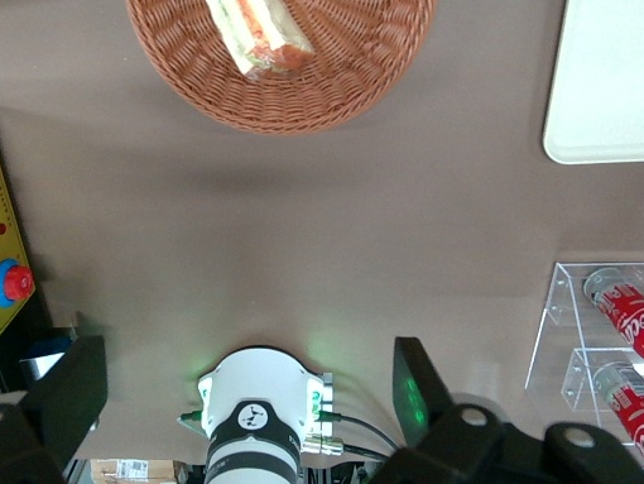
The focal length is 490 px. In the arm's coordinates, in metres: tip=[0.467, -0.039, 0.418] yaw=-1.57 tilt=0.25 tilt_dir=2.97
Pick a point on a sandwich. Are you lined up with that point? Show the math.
Sandwich: pixel (265, 41)
Spot straight below the gripper: (292, 86)
Error right in the image: about -0.018 m
Error up in the image: about 0.062 m
Image right, in the arm's axes = (cos(yaw), sin(yaw)) = (cos(-1.57), sin(-1.57)) = (0.001, -1.000)
Image up, in the arm's axes = (-sin(yaw), cos(yaw)) = (1.000, 0.001)
Move = error right * image right + error up * image up = -0.018 * (0.001, -1.000) + 0.062 * (1.000, 0.001) = (0.062, 0.018) m
Goal = tip + move = (0.467, -0.039) + (0.062, 0.018) = (0.529, -0.021) m
Distance to move = sqrt(0.062^2 + 0.018^2) = 0.065 m
Lined up (within 0.02 m)? 0.065 >= 0.02, so no
